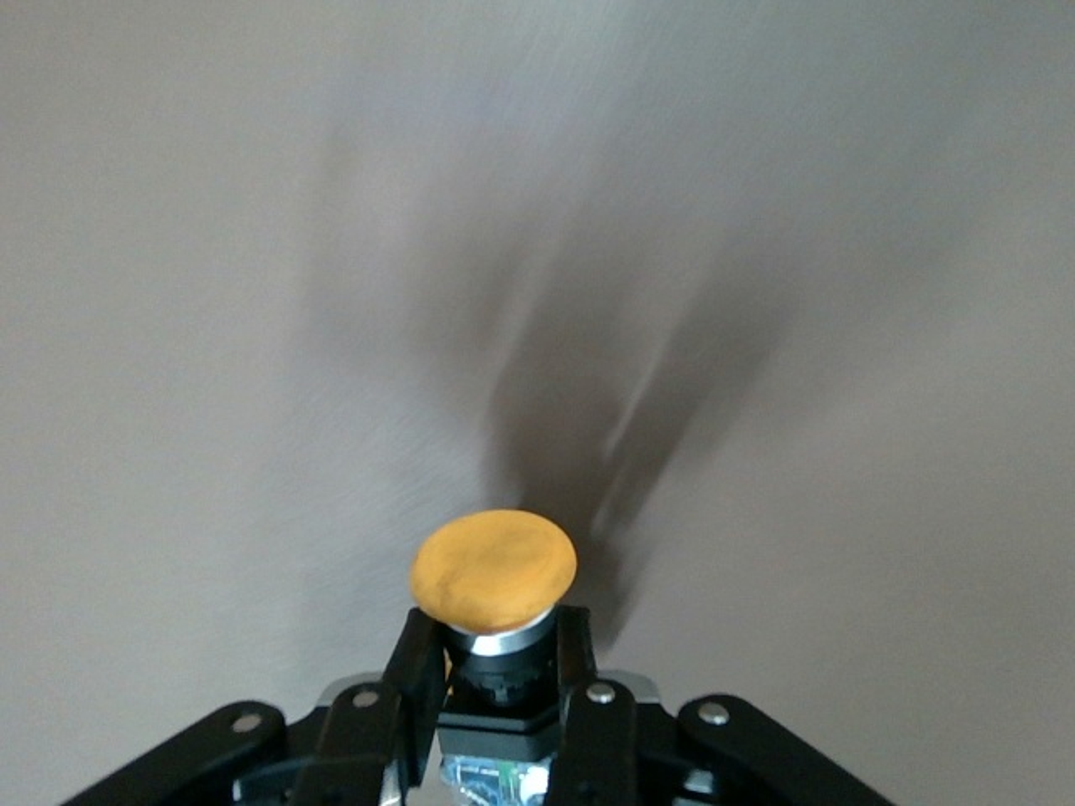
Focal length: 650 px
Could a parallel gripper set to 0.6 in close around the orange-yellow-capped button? No.
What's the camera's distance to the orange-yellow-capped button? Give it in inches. Approximately 6 in.
